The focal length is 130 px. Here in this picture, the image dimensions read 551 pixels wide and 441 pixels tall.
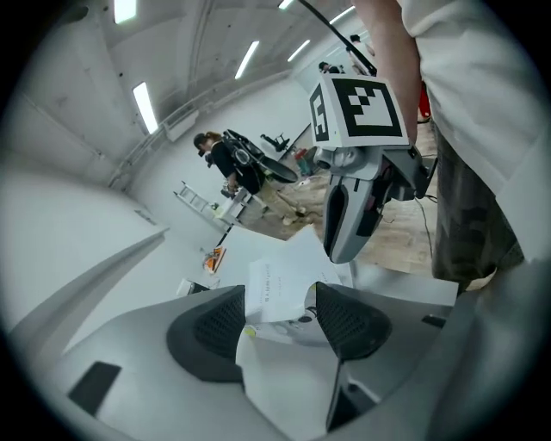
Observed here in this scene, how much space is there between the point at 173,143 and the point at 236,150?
3190mm

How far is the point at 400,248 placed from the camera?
786mm

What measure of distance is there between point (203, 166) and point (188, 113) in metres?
1.44

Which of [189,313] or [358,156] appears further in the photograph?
[358,156]

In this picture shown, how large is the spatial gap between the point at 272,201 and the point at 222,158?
72.7 cm

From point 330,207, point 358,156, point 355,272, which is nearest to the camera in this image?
point 358,156

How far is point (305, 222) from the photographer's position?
165.4 cm

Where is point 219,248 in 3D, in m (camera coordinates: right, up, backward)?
(-0.377, -0.173, -0.750)

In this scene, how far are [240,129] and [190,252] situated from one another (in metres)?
3.73

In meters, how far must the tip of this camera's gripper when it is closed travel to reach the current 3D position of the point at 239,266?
0.46

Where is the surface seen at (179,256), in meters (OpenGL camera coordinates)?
(-1.918, -0.682, -2.078)

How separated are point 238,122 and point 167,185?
9.084ft

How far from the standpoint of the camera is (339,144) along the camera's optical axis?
0.09 meters

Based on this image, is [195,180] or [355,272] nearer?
[355,272]

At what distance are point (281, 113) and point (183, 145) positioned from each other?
352.7cm

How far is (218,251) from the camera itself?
742 millimetres

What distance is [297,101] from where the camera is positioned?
4.17 m

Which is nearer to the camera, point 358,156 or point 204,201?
point 358,156

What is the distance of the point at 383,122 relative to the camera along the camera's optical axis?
0.07 meters

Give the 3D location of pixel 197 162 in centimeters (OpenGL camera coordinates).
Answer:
(-224.5, 157.3, -302.7)

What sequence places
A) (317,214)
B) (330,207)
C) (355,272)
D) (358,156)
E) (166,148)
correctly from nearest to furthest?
(358,156), (330,207), (355,272), (317,214), (166,148)

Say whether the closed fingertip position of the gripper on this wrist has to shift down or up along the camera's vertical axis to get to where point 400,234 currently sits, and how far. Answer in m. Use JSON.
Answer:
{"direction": "down", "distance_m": 0.062}

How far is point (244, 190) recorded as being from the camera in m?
1.75

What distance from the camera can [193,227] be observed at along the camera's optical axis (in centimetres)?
314.0

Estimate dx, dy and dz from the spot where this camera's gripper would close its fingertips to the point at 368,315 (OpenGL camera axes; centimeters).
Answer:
(3.0, 1.2, 6.8)

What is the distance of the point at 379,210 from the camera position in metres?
0.11

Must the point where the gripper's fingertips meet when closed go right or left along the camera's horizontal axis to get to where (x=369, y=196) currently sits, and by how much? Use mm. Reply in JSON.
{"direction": "right", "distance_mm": 74}
